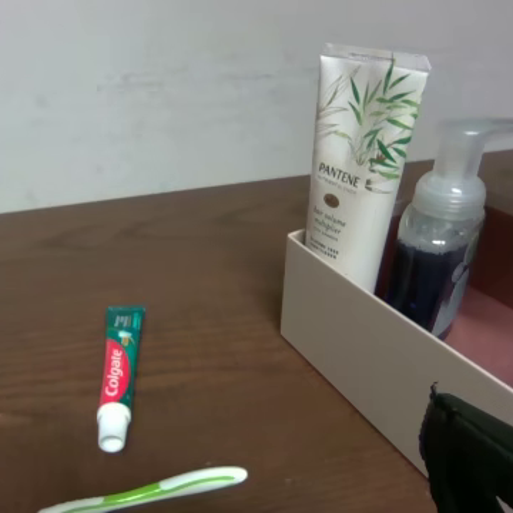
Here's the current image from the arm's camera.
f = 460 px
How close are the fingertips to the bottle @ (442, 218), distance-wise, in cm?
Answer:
26.9 cm
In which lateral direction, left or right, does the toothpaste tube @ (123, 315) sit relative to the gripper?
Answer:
left
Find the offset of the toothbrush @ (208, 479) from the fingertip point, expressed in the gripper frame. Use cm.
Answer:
1.0 cm right / 15.4 cm down / 10.8 cm forward
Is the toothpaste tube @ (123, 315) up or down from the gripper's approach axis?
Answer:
down
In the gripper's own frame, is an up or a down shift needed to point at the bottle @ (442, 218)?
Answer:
down
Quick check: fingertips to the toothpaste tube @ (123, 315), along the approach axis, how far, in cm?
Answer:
25.4 cm
